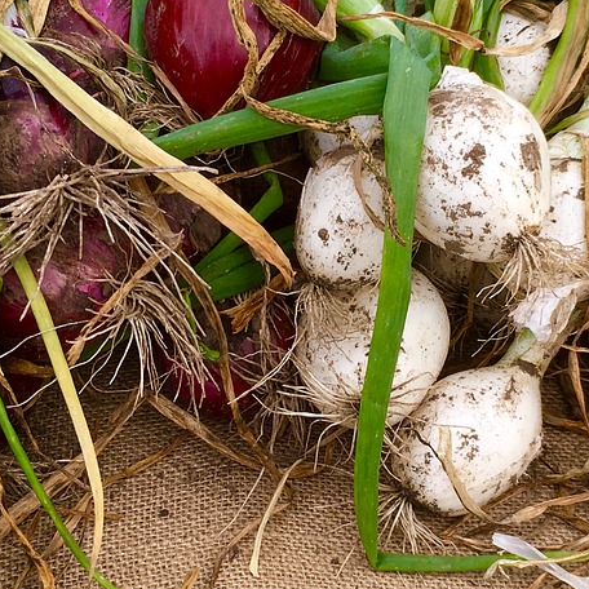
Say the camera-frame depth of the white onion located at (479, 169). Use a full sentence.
From where the picture was taken, the white onion located at (479, 169) is about 46.8 centimetres away.
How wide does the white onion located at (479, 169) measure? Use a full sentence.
A grasp on the white onion located at (479, 169) requires a jaw opening of about 4.5 centimetres.
